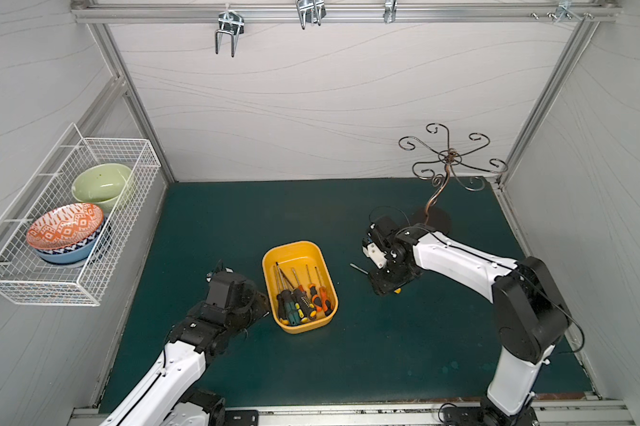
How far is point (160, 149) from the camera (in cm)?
113.8
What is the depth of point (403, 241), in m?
0.676
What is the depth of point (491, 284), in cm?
50.1
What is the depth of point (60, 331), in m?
0.733
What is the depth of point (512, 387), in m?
0.598
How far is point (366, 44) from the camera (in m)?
0.905
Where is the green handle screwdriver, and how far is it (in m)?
(287, 299), 0.909 m
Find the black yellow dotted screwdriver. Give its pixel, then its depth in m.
(305, 303), 0.890 m
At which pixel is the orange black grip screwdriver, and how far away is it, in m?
(325, 305), 0.906 m
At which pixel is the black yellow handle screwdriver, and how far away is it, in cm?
(282, 296), 92.0 cm
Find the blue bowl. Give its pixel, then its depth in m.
(79, 250), 0.585 m
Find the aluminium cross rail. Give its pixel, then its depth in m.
(81, 11), 0.778 m
